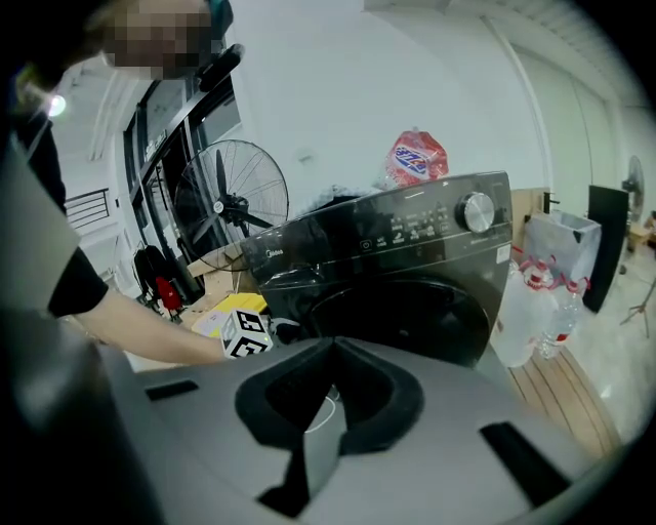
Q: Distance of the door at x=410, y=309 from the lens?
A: Roughly 27.3 cm.
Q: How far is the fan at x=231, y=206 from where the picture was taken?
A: Roughly 79.4 cm.
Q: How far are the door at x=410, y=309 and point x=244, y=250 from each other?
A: Roughly 39.1 cm.
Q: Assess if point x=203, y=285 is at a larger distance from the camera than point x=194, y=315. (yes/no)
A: Yes.
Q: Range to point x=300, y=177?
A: Roughly 96.1 cm.
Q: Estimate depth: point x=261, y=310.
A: Roughly 68.2 cm.
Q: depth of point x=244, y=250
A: Roughly 34.8 cm.
